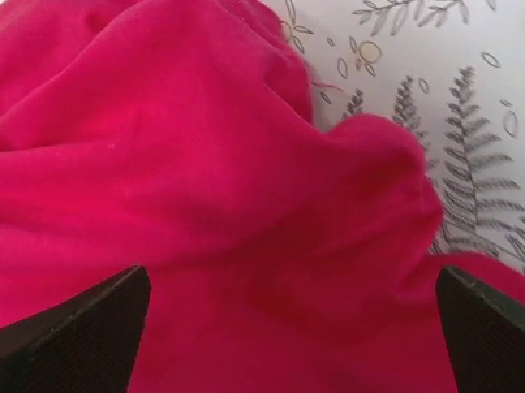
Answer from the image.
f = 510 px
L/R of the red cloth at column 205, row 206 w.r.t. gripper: Left
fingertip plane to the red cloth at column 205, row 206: 29 mm
